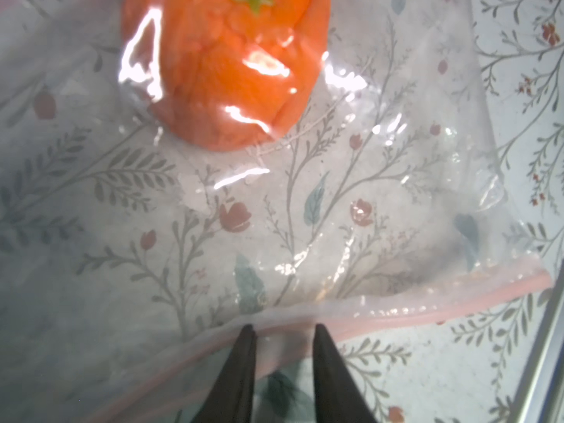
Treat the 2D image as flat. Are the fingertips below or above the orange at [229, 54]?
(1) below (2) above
(1)
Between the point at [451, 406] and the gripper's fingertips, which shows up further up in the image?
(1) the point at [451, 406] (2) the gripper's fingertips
(2)
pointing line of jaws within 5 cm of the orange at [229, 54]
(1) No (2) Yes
(1)
